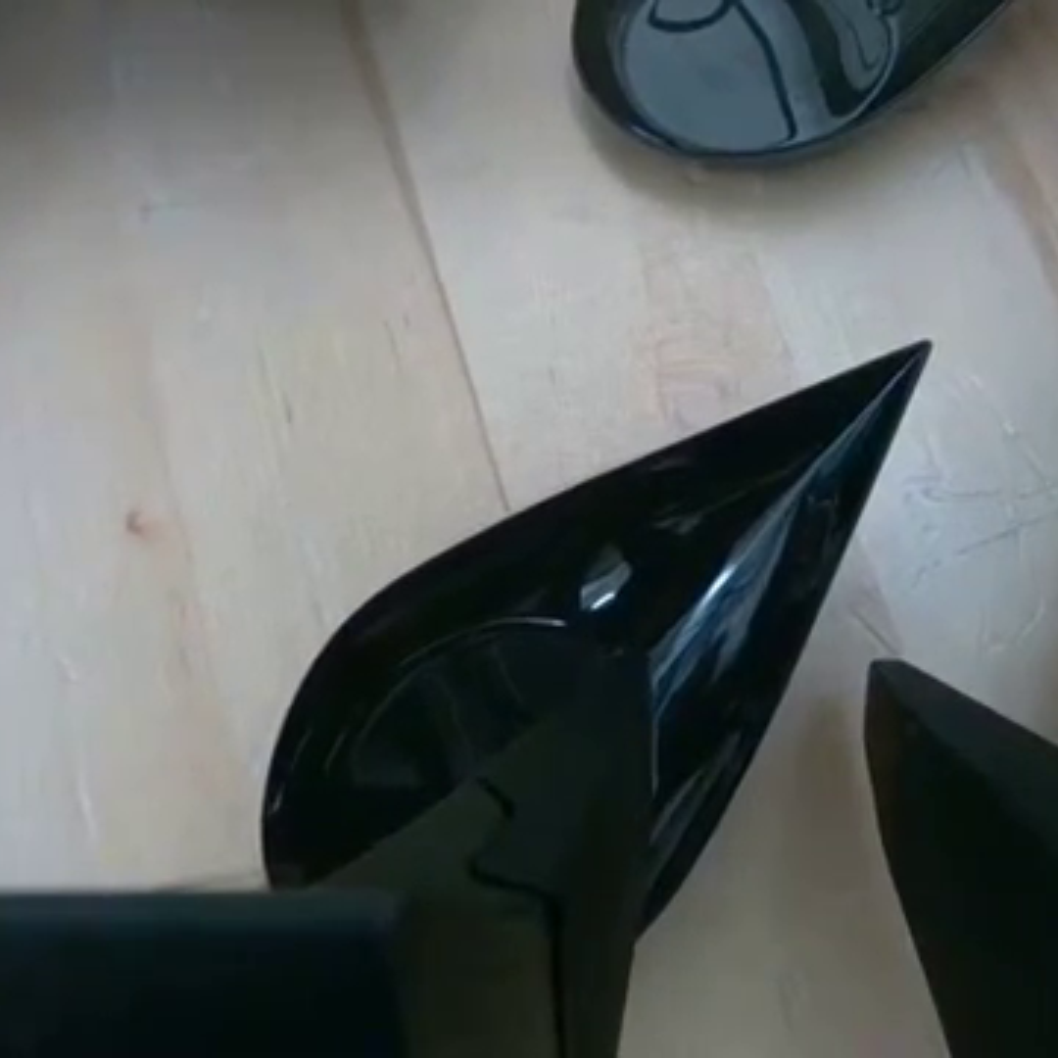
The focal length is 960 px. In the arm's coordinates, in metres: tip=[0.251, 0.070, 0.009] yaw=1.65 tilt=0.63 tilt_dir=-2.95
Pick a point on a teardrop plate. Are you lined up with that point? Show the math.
Teardrop plate: at (715, 536)
Spot straight below the gripper: (763, 698)
Offset right in the image: about -0.006 m
Offset up in the image: about 0.018 m
Image right, in the arm's axes = (cos(yaw), sin(yaw)) = (cos(1.65), sin(1.65)) = (-0.079, 0.997)
Image up, in the arm's axes = (-sin(yaw), cos(yaw)) = (-0.997, -0.079)
Move = offset right * image right + offset up * image up = -0.006 * (-0.079, 0.997) + 0.018 * (-0.997, -0.079) = (-0.017, -0.007) m
Goal = tip + move = (0.251, 0.070) + (-0.017, -0.007) = (0.234, 0.063) m
Length of the move = sqrt((-0.017)^2 + (-0.007)^2) = 0.018 m
Lined up (within 0.02 m)? 0.018 < 0.02, so yes
